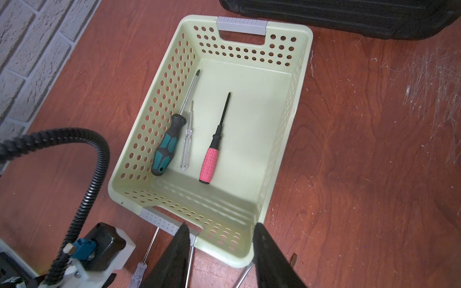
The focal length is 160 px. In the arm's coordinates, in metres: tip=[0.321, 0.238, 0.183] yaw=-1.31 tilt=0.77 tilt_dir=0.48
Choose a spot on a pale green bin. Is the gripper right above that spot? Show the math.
Pale green bin: pixel (260, 72)
Where the gripper would land: (247, 208)
Offset right in the image ~ 0.032 m
Offset up in the image ~ 0.228 m
Image right, in the arm's axes = (cos(yaw), sin(yaw)) = (cos(-1.31), sin(-1.31)) = (0.258, -0.966)
Image up, in the arm's axes = (-sin(yaw), cos(yaw)) = (0.966, 0.258)
Move = offset right * image right + offset up * image up = 0.032 * (0.258, -0.966) + 0.228 * (0.966, 0.258) = (0.229, 0.028) m
Target = tip + move = (0.321, 0.238) + (0.229, 0.028) = (0.550, 0.266) m
Length of the move = sqrt(0.229**2 + 0.028**2) = 0.231 m
Lined up (within 0.02 m)? 0.231 >= 0.02, so no
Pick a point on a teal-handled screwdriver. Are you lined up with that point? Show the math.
Teal-handled screwdriver: pixel (164, 152)
Where the gripper would land: (247, 208)
Offset right in the image ~ -0.137 m
Offset up in the image ~ 0.084 m
Image right, in the arm's axes = (cos(yaw), sin(yaw)) = (cos(-1.31), sin(-1.31)) = (0.258, -0.966)
Image up, in the arm's axes = (-sin(yaw), cos(yaw)) = (0.966, 0.258)
Move = offset right * image right + offset up * image up = -0.137 * (0.258, -0.966) + 0.084 * (0.966, 0.258) = (0.046, 0.154) m
Target = tip + move = (0.321, 0.238) + (0.046, 0.154) = (0.367, 0.392) m
Length of the move = sqrt(0.046**2 + 0.154**2) = 0.161 m
Lined up (within 0.02 m)? 0.161 >= 0.02, so no
